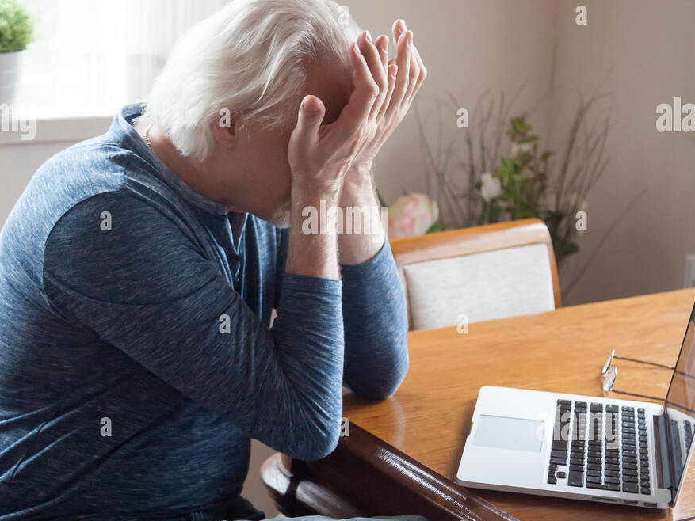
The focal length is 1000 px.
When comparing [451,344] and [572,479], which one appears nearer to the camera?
[572,479]

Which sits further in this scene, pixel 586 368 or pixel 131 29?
pixel 131 29

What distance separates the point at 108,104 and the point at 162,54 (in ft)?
0.61

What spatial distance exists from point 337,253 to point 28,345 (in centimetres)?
44

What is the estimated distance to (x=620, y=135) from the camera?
2935 millimetres

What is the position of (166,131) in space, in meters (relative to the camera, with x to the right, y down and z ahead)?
(-0.23, -0.16, 1.26)

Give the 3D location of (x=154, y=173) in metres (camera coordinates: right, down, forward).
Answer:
(-0.24, -0.11, 1.24)

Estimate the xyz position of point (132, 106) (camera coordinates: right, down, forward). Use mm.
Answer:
(-302, -217, 1399)

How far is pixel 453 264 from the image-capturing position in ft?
6.10

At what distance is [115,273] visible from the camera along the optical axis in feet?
3.72

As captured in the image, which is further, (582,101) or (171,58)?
(582,101)

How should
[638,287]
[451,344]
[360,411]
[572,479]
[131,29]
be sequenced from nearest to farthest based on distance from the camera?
[572,479] < [360,411] < [451,344] < [131,29] < [638,287]

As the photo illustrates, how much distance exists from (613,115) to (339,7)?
1854mm

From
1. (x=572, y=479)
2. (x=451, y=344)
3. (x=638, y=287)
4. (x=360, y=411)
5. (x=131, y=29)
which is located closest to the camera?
(x=572, y=479)

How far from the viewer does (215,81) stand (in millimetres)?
1200

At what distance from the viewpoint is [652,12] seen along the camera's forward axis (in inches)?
110

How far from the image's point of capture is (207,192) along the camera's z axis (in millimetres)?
1270

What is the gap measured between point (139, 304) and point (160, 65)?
1391mm

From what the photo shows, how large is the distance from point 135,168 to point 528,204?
1.71 meters

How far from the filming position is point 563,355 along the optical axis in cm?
157

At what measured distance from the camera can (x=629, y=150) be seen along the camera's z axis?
2912 millimetres

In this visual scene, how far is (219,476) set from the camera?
1.31 meters

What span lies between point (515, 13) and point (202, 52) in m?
1.99
